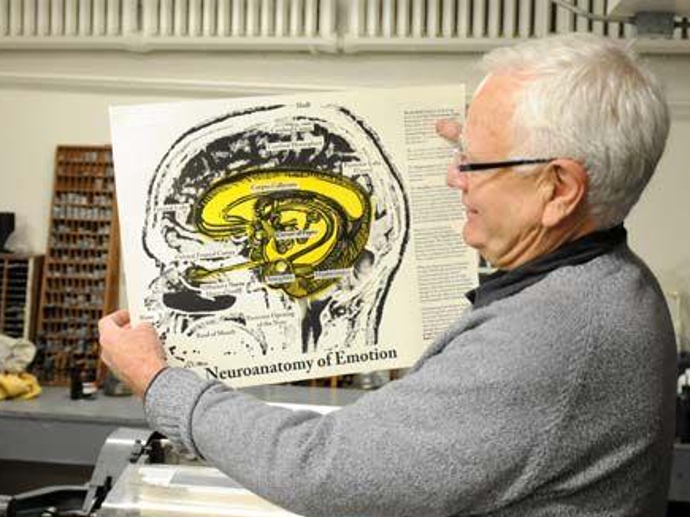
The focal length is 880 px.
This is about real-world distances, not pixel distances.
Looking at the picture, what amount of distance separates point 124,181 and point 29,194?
100.0 inches

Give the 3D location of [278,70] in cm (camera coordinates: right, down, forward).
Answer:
(-28, -78, 362)

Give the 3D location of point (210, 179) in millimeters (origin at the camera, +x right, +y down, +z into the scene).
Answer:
(-218, -127, 1417)

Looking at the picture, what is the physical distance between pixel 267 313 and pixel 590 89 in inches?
26.7

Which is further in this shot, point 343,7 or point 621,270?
point 343,7

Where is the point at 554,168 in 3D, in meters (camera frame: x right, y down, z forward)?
(0.22, -0.09, 0.93)

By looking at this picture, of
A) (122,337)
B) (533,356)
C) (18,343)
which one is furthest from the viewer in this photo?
(18,343)

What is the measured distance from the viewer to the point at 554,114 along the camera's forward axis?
2.99 ft

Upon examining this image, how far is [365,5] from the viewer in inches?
138

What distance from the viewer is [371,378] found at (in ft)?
11.0

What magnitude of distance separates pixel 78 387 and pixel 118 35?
144 cm

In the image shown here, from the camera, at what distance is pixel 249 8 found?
3519 millimetres

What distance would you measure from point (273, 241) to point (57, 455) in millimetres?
1927

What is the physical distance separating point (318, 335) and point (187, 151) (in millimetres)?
363

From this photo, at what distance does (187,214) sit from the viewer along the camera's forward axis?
4.61ft

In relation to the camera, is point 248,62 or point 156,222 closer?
point 156,222

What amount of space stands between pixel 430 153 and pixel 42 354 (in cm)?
250

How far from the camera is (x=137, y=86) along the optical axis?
3.66 metres

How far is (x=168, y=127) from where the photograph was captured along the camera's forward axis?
4.60 ft

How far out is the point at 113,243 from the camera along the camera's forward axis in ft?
11.6

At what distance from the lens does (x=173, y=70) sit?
3.66 m

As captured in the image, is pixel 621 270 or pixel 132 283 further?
pixel 132 283

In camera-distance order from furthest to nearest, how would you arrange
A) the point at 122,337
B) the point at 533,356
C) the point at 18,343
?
the point at 18,343 > the point at 122,337 > the point at 533,356
